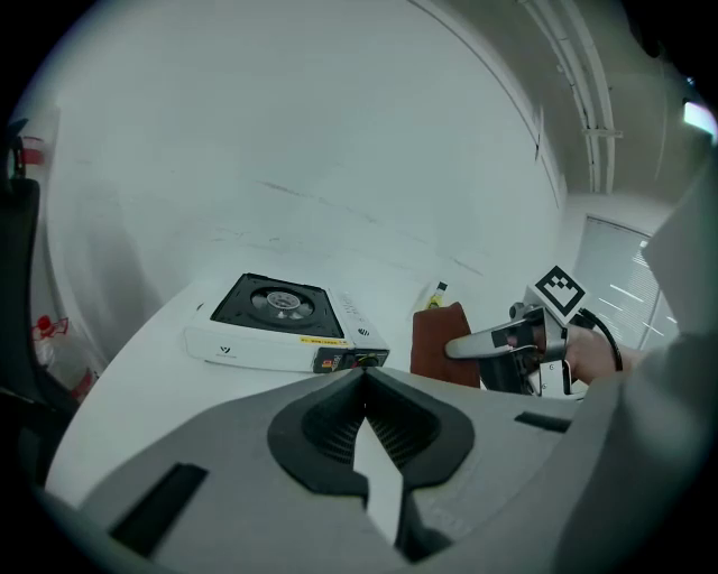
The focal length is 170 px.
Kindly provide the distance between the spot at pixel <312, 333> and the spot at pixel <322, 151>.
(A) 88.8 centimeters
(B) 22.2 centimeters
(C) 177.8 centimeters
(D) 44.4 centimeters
D
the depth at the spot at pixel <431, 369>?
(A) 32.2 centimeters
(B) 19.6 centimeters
B
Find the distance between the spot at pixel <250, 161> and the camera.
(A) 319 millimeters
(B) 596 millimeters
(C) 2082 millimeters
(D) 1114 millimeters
A
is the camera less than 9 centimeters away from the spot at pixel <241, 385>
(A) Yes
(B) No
B
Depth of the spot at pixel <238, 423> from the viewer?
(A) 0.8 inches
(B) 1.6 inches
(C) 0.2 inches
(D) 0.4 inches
B
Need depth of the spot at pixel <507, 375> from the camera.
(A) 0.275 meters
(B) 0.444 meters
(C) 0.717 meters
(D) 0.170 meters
D
